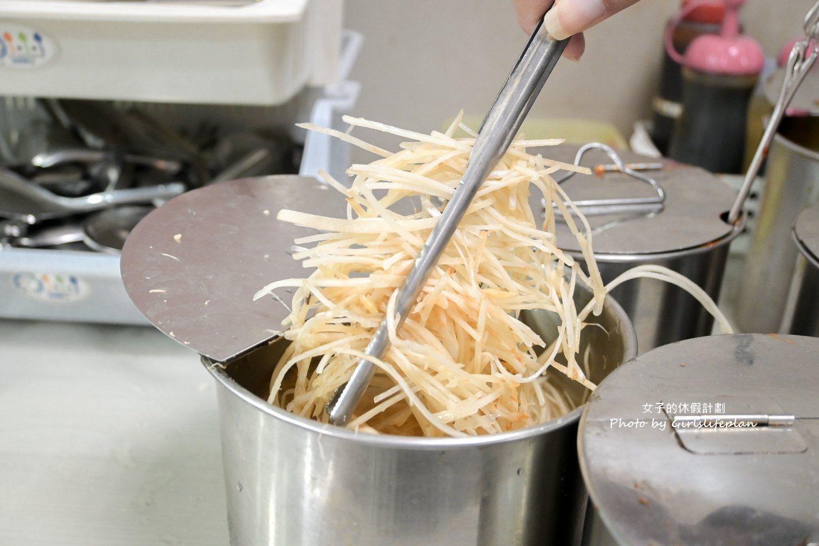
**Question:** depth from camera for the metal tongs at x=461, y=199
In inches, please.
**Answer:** 15.6 inches.

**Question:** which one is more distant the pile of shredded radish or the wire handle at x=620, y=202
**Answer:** The wire handle.

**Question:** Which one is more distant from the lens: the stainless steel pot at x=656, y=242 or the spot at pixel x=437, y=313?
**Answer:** The stainless steel pot at x=656, y=242.

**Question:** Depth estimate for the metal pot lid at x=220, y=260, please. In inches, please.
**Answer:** 17.9 inches.

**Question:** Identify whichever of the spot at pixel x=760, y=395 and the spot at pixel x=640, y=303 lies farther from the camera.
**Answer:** The spot at pixel x=640, y=303.

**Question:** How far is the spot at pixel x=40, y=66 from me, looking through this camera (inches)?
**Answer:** 24.3 inches.

